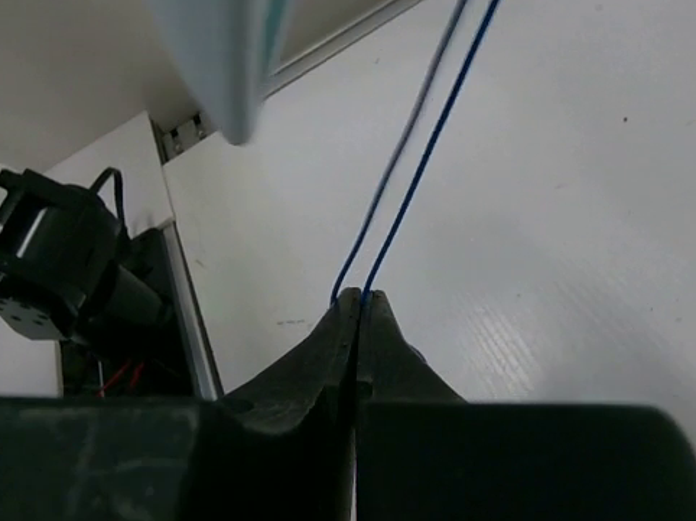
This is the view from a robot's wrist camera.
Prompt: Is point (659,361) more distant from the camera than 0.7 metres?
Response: No.

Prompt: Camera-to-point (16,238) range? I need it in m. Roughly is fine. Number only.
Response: 0.34

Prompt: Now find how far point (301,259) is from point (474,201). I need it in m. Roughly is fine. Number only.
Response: 0.14

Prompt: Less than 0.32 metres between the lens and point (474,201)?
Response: No.

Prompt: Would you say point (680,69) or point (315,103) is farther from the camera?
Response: point (315,103)

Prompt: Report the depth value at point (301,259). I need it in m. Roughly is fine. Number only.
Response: 0.44

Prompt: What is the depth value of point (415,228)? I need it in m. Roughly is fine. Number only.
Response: 0.41

